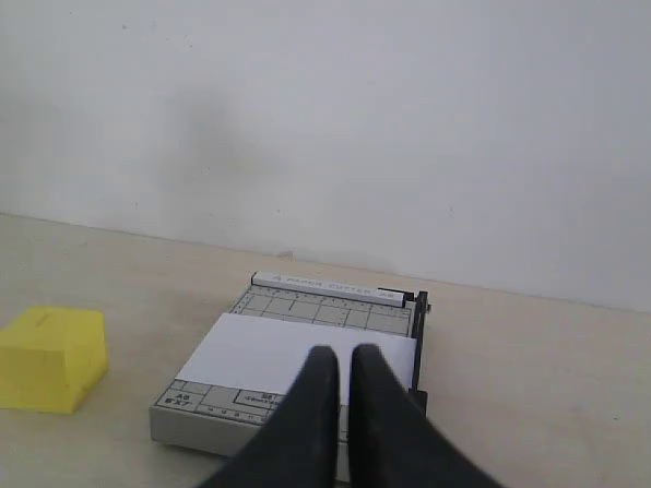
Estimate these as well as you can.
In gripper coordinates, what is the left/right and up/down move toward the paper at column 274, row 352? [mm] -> left: 58 mm; down: 180 mm
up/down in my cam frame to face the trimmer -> down
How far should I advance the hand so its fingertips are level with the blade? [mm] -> approximately 325 mm
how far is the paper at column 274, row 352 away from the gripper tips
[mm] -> approximately 354 mm
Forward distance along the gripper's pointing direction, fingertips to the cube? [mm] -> approximately 258 mm
